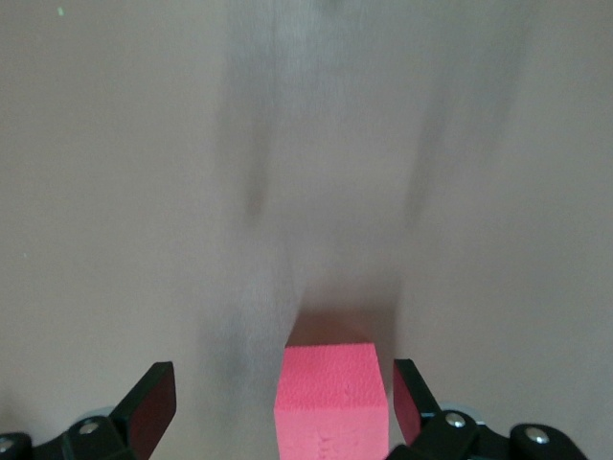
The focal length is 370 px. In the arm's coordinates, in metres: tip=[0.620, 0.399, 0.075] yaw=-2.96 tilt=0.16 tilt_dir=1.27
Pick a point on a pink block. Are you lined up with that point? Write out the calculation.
Pink block: pixel (330, 404)
Where the gripper would land: (299, 294)
Offset right in the image: about 0.020 m
Offset up in the image: about -0.033 m
Image right, in the arm's axes = (cos(yaw), sin(yaw)) = (cos(-2.96), sin(-2.96)) = (-0.984, -0.181)
Image up, in the arm's axes = (-sin(yaw), cos(yaw)) = (0.181, -0.984)
Move = offset right * image right + offset up * image up = 0.020 * (-0.984, -0.181) + (-0.033) * (0.181, -0.984) = (-0.026, 0.029) m
Goal = tip + move = (0.620, 0.399) + (-0.026, 0.029) = (0.594, 0.428) m
Distance to move = sqrt((-0.026)^2 + 0.029^2) = 0.039 m
Lined up (within 0.02 m)? 0.039 >= 0.02, so no
